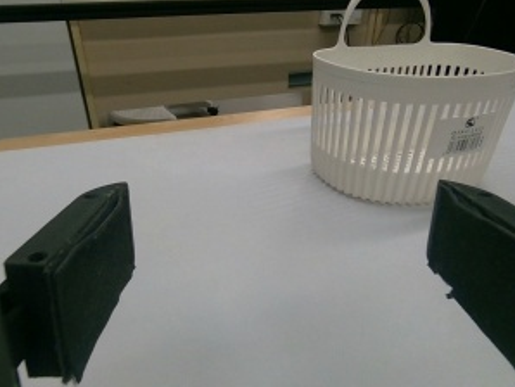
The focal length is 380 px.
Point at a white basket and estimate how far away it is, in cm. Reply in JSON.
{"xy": [413, 101], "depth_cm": 24.2}
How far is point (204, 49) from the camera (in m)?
1.406
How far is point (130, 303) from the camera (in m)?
0.206
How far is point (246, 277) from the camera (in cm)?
22.3
